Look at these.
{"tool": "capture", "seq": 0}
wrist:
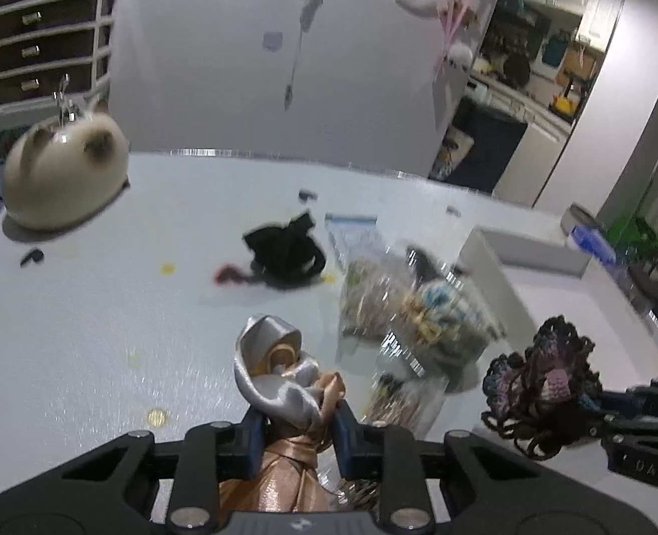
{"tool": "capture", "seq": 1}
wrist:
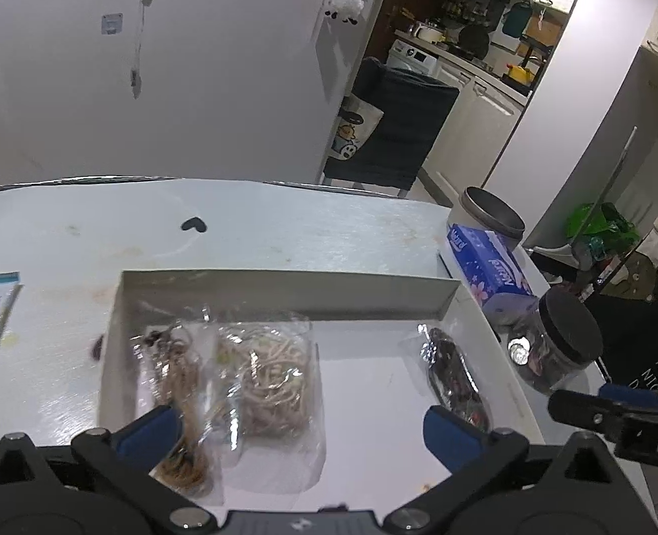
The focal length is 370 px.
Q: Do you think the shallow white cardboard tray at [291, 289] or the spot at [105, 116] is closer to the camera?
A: The shallow white cardboard tray at [291, 289].
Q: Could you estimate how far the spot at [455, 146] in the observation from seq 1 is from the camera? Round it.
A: ~213 centimetres.
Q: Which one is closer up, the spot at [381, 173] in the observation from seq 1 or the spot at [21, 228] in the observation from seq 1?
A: The spot at [21, 228] in the observation from seq 1.
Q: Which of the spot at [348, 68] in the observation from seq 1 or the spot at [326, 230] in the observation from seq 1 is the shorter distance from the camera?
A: The spot at [326, 230] in the observation from seq 1.
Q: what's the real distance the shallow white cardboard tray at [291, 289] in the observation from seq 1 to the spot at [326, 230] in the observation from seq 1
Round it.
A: ~15 centimetres.
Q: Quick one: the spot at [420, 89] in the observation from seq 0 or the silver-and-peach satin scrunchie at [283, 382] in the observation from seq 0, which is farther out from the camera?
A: The spot at [420, 89] in the observation from seq 0.
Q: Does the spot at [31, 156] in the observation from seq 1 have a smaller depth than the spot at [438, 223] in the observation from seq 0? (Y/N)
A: N.
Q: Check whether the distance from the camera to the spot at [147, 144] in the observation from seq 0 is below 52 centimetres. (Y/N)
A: N.
